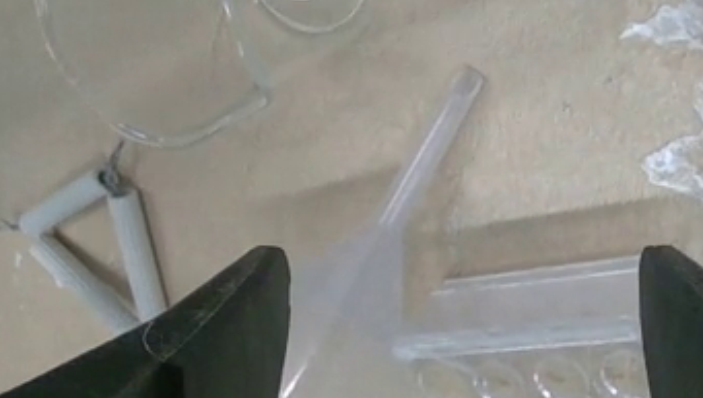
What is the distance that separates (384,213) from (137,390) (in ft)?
0.635

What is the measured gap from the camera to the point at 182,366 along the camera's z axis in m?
0.098

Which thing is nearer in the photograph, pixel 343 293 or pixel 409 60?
pixel 409 60

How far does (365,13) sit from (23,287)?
0.223m

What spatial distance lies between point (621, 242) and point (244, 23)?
130mm

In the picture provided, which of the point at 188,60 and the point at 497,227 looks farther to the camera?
the point at 188,60

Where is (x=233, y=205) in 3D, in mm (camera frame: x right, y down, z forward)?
(-39, 2, 314)

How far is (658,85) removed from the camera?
0.714 ft

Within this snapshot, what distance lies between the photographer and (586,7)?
0.219 metres

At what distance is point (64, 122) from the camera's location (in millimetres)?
340

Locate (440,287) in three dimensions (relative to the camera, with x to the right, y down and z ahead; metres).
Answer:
(0.028, 0.028, 0.282)

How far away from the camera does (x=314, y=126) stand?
0.921ft

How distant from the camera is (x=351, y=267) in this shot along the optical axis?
298 mm

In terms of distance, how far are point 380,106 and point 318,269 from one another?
68 mm

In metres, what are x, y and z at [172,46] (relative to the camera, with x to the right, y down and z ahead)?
(-0.057, -0.049, 0.297)

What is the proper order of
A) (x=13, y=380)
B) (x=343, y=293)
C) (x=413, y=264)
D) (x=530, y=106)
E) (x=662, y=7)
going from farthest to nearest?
(x=13, y=380), (x=343, y=293), (x=413, y=264), (x=530, y=106), (x=662, y=7)

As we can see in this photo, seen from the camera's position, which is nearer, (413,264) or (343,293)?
(413,264)

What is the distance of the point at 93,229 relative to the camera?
360mm

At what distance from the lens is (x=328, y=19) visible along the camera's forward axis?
0.261m

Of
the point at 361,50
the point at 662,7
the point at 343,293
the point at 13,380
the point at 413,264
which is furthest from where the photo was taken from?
the point at 13,380

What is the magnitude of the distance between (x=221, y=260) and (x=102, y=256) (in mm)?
62

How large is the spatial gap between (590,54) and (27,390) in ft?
0.555

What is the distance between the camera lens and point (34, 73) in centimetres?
33.6
